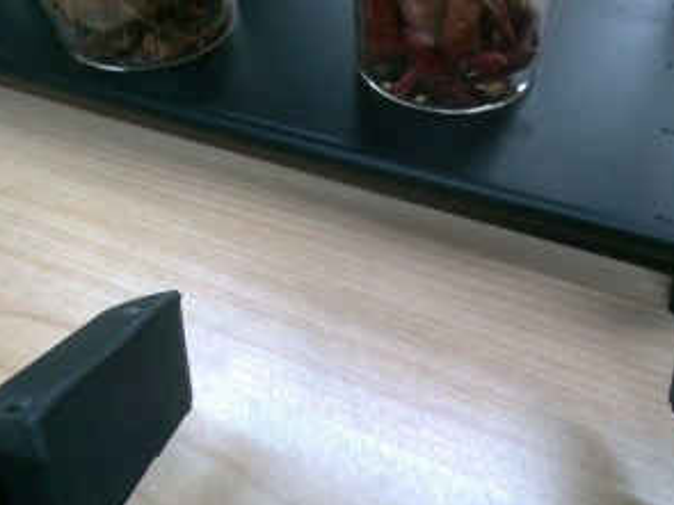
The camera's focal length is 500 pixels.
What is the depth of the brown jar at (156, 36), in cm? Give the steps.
Physical span: about 5.5 cm
Opposite edges: (60, 36), (225, 36)
Span in the image = 225 - 60 = 165 px
Depth = focal length * physical span / span in the image = 500 * 5.5 / 165 = 16.7 cm
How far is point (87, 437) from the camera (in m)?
0.060
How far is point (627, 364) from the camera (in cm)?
12.2
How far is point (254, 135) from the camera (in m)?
0.148
